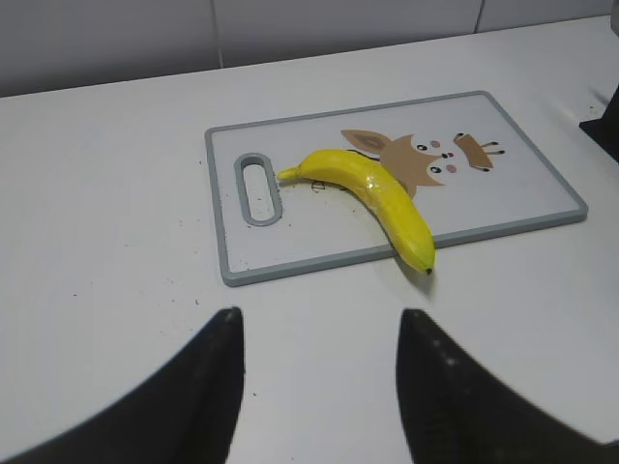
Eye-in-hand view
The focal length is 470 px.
Tell me the distance between the camera and the point at (302, 112).
A) 497 cm B) 246 cm C) 122 cm D) 61 cm
Answer: D) 61 cm
Measure the straight-line distance from the board @ (522, 188) to the point at (422, 129).
A) 14 cm B) 7 cm C) 27 cm
Answer: A) 14 cm
Can you tell how far the banana @ (382, 198) is from the camera?
A) 99 cm B) 20 cm C) 45 cm
Answer: C) 45 cm
depth from camera for the point at (231, 115)
A) 30 cm B) 60 cm C) 85 cm D) 42 cm
Answer: B) 60 cm
Distance of the board @ (522, 188) from the lens?
A) 29 cm B) 89 cm C) 50 cm
Answer: C) 50 cm
How far from the camera would you say the point at (172, 219) is?
A) 23 cm B) 98 cm C) 48 cm D) 12 cm
Answer: C) 48 cm
For the point at (370, 18) and the point at (30, 314), which is farther from the camera?
A) the point at (370, 18) B) the point at (30, 314)
Answer: A) the point at (370, 18)
Measure the straight-line distance from the banana @ (382, 198) to the point at (370, 18).
A) 79 cm B) 55 cm C) 39 cm
Answer: C) 39 cm
